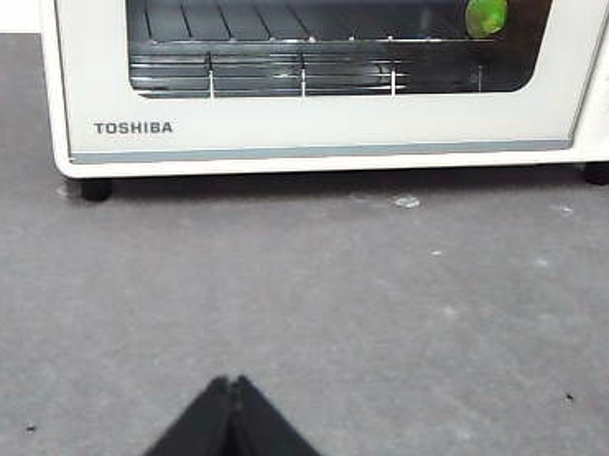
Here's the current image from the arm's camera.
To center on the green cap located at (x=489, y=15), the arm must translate right.
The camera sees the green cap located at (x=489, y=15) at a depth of 0.40 m.
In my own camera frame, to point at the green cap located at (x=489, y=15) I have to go up.
